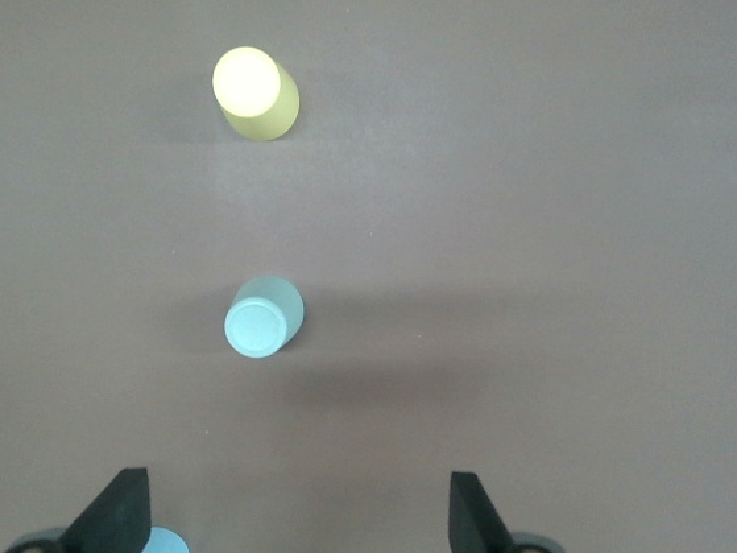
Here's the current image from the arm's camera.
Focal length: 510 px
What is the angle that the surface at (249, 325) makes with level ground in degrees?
1
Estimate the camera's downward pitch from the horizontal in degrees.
82
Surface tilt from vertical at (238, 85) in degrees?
85
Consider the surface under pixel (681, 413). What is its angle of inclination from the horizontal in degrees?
0
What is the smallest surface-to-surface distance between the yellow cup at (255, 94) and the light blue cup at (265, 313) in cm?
13
